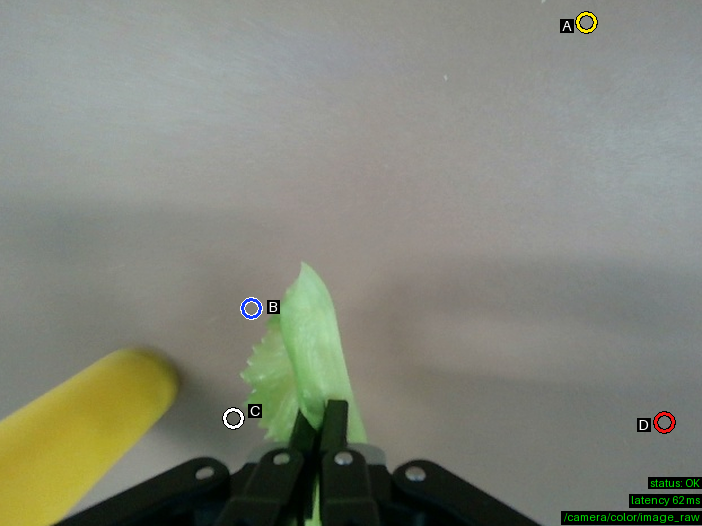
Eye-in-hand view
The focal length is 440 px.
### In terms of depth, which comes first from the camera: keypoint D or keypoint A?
I'd say keypoint A.

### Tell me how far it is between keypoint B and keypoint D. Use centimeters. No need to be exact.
roughly 24 centimetres

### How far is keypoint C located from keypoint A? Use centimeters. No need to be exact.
It comes to 28 centimetres.

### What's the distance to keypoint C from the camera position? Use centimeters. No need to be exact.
26 centimetres from the camera.

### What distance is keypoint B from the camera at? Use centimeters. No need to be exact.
Depth: 25 centimetres.

